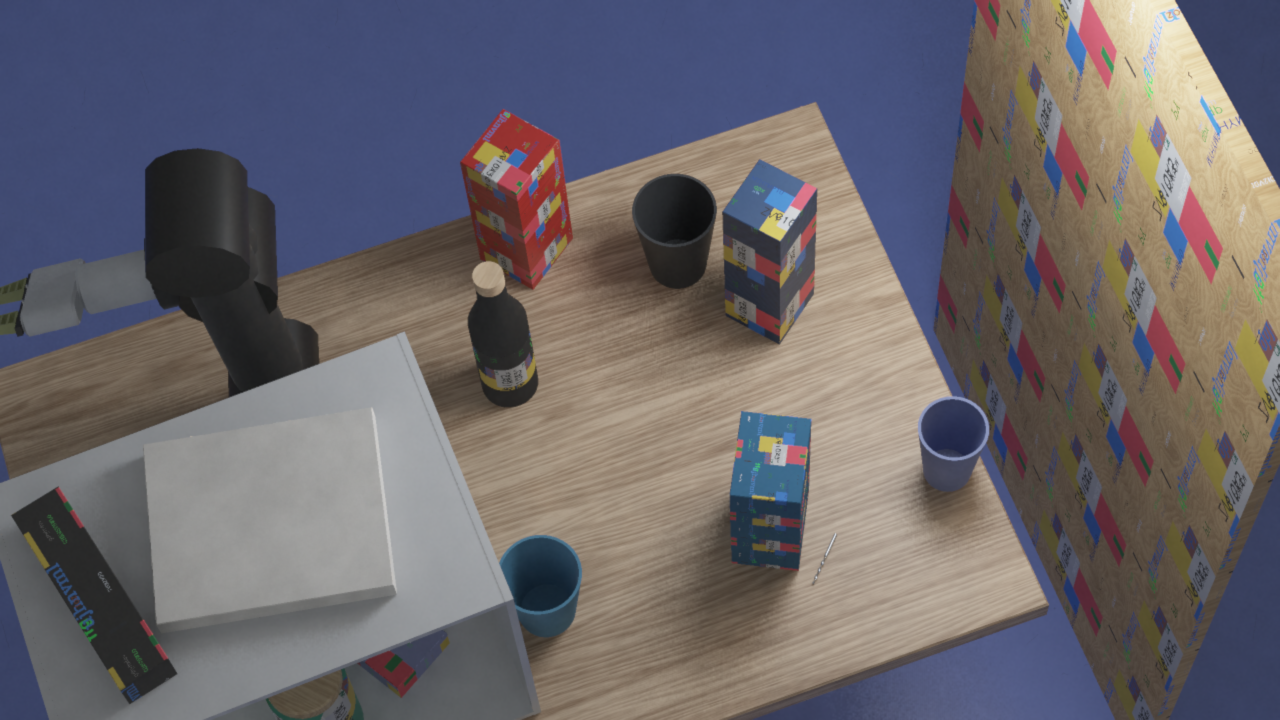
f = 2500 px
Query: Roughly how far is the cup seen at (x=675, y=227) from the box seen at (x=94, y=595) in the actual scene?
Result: 0.79 m.
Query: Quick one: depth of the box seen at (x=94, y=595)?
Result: 2.16 m.
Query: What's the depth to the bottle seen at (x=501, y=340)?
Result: 2.48 m.
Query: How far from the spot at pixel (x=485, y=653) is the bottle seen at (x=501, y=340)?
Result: 0.31 m.
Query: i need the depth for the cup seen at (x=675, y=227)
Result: 2.66 m.
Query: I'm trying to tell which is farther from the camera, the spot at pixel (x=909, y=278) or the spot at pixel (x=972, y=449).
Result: The spot at pixel (x=909, y=278).
